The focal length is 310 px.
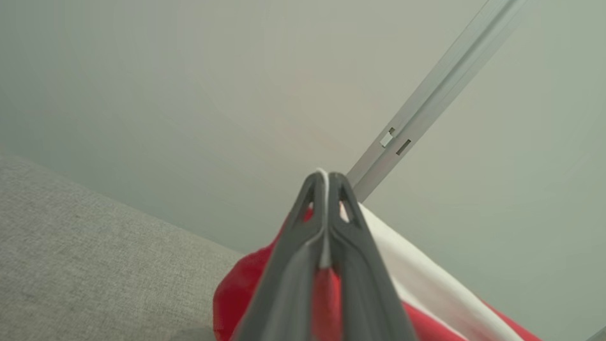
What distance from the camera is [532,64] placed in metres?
0.43

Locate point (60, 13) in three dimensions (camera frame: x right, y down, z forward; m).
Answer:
(-0.274, -0.177, 0.349)

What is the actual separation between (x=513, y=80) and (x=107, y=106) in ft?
1.84

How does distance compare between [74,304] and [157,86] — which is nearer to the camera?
[74,304]

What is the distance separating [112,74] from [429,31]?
15.73 inches

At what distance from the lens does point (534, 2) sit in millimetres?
387

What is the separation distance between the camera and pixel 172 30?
14.49 inches

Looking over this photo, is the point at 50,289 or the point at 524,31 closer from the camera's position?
the point at 50,289

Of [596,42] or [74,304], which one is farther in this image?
[596,42]

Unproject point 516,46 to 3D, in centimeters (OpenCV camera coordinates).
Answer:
(29.9, -17.3, 41.6)

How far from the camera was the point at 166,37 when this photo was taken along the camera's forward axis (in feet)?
1.21

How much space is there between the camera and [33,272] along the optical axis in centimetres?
14.6

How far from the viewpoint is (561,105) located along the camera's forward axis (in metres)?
0.47

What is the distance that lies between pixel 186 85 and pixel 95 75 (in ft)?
0.35

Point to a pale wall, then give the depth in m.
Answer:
(163, 74), 0.387 m

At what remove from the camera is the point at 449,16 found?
383 mm

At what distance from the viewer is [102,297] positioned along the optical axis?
15.7 cm

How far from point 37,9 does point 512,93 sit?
630mm
